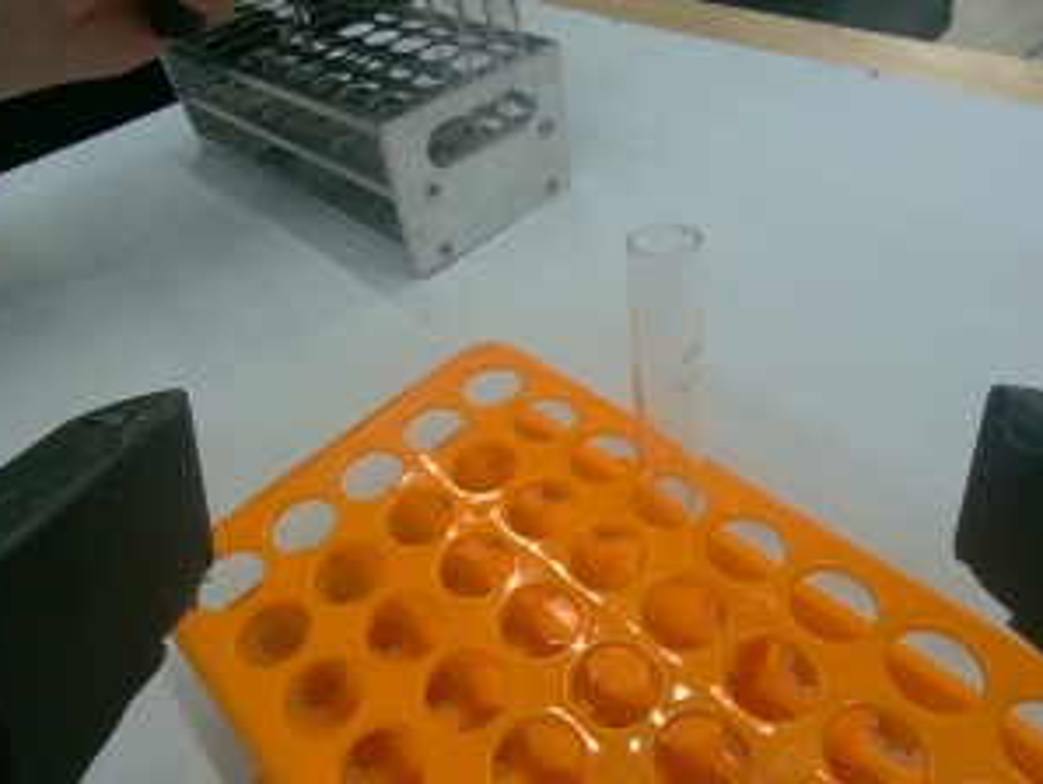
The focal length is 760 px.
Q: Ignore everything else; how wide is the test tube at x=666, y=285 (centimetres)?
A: Somewhere near 1.4 cm.
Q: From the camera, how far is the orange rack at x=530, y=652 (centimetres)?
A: Its depth is about 16.9 cm.
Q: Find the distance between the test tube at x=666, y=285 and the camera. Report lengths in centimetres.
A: 14.8 cm.
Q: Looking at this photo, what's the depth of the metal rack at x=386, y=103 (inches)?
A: Looks like 12.8 in.
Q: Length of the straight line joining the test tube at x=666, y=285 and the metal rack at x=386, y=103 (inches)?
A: ~8.9 in
